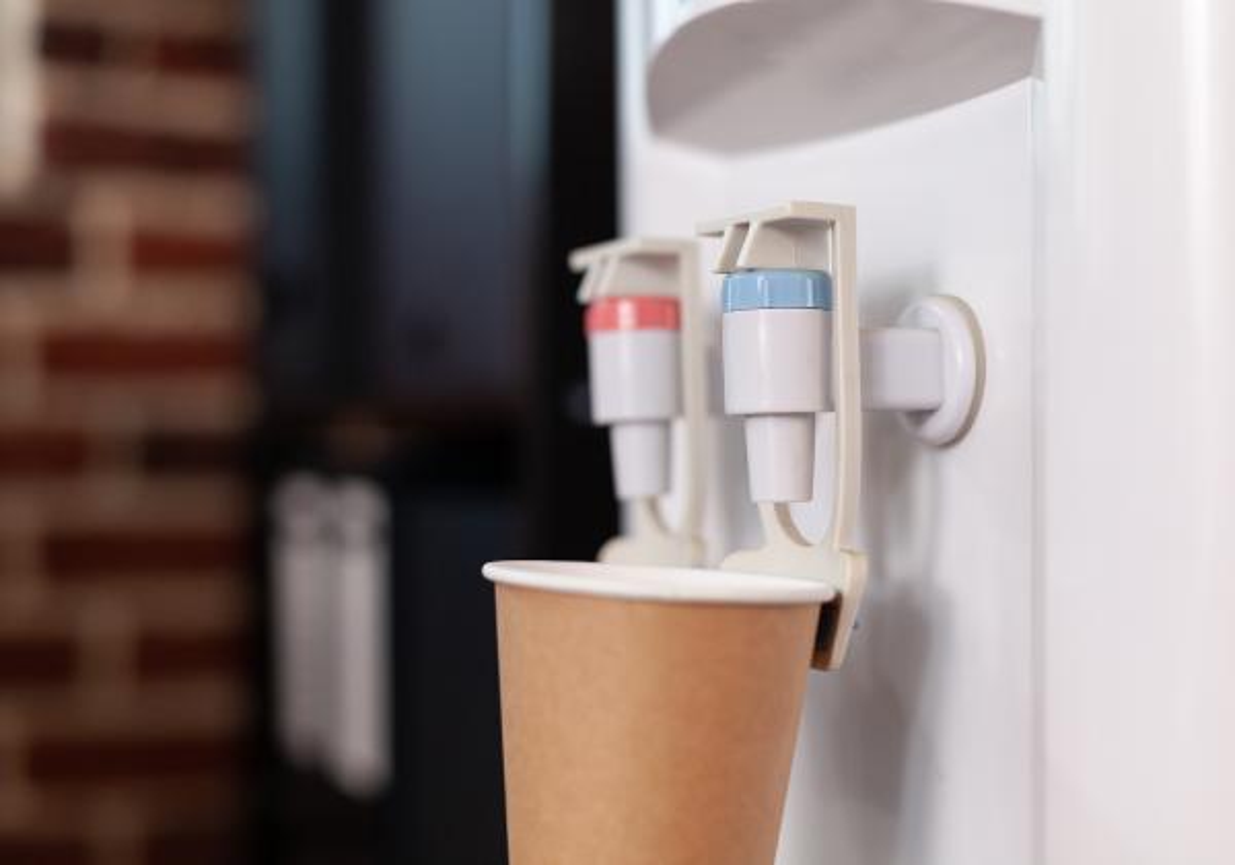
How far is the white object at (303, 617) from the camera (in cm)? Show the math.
Edges: (303, 473), (303, 764)
Real size ≈ 30.5 cm
Size in the image = 764 - 473 = 291 px
Focal length ≈ 1600 px
Distance = focal length * real size / size in the image = 1600 * 30.5 / 291 = 167.7 cm
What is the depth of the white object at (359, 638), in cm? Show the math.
Edges: (359, 479), (359, 796)
Real size ≈ 28.9 cm
Size in the image = 796 - 479 = 317 px
Distance = focal length * real size / size in the image = 1600 * 28.9 / 317 = 145.9 cm
